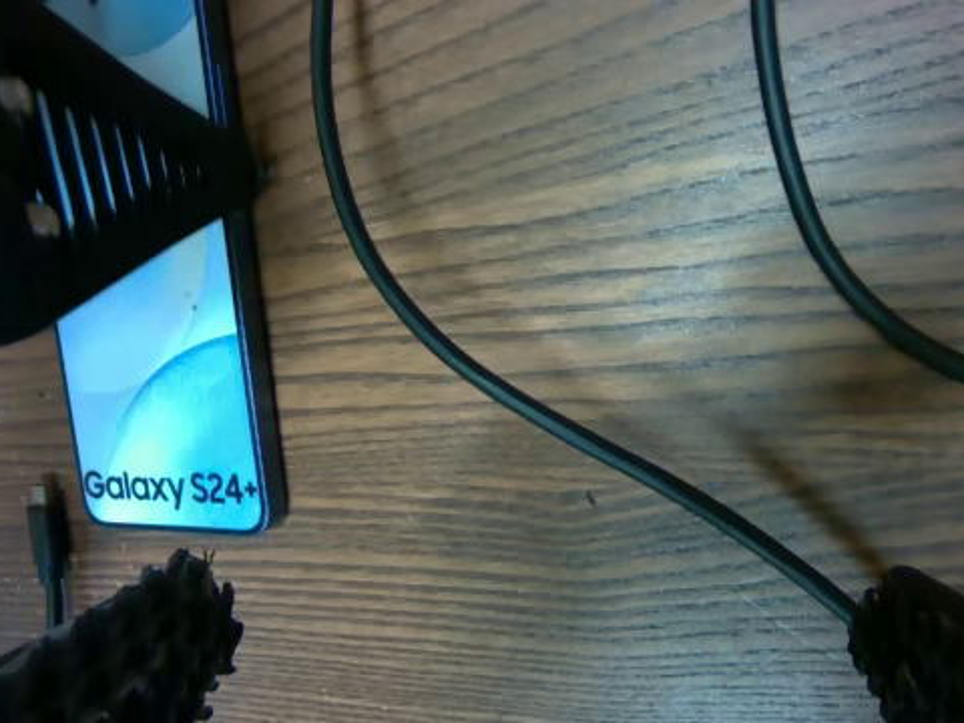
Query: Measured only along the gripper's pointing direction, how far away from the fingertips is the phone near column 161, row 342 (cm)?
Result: Around 9.8 centimetres
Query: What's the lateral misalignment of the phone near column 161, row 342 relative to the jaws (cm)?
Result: Left: 11.5 centimetres
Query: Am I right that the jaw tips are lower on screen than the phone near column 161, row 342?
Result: Yes
